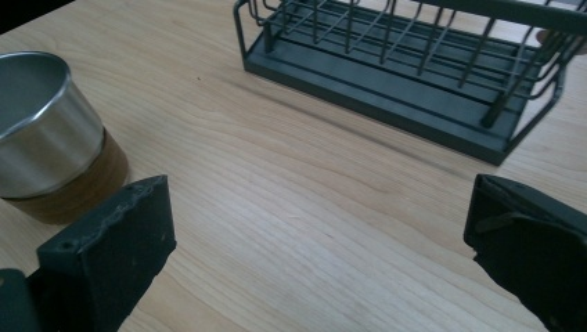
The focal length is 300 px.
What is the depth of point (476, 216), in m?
0.082
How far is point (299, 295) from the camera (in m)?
0.166
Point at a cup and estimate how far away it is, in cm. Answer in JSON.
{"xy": [64, 163], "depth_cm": 16.3}
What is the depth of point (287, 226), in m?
0.192
